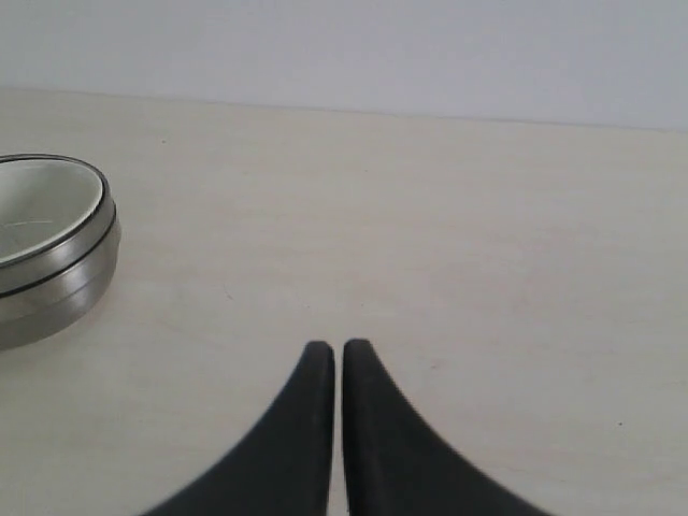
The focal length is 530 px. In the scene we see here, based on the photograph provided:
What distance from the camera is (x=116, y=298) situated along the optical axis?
1.227ft

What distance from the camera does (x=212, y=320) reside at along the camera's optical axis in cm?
36.2

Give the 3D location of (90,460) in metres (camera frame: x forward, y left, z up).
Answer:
(0.278, 0.131, -0.117)

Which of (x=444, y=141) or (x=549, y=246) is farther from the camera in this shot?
(x=444, y=141)

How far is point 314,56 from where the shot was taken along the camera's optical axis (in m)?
0.639

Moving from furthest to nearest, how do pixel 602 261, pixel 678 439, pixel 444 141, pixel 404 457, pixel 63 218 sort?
pixel 444 141, pixel 602 261, pixel 63 218, pixel 678 439, pixel 404 457

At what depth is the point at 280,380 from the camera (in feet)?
1.065

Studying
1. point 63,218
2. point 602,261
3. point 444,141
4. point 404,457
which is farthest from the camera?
point 444,141

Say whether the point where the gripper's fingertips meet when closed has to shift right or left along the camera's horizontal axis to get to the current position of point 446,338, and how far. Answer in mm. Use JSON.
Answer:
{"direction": "right", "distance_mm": 71}

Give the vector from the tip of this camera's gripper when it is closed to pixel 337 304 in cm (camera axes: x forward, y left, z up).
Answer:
(26.1, 0.3, -1.8)

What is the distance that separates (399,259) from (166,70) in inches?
16.65

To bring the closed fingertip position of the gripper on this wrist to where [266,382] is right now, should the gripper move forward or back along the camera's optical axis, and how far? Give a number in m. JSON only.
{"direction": "forward", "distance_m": 0.202}

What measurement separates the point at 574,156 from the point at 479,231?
21.1cm

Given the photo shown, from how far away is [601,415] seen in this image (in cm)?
31.5

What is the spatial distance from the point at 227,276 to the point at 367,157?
0.787 ft

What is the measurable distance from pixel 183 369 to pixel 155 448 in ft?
0.174

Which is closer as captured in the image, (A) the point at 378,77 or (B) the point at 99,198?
(B) the point at 99,198

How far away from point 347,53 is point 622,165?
33.6 centimetres

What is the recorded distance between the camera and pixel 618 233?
47.4 centimetres

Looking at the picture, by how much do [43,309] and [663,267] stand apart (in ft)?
1.485

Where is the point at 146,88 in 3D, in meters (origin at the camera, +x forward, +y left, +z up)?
(0.684, 0.251, 0.188)

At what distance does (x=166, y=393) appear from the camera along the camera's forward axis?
1.026 feet

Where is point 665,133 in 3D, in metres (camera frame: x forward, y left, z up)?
(0.663, -0.401, 0.126)

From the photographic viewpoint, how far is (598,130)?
2.174 feet

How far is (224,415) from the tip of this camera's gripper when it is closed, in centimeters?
20.8

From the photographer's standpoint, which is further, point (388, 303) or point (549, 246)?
point (549, 246)

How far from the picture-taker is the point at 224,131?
0.610 metres
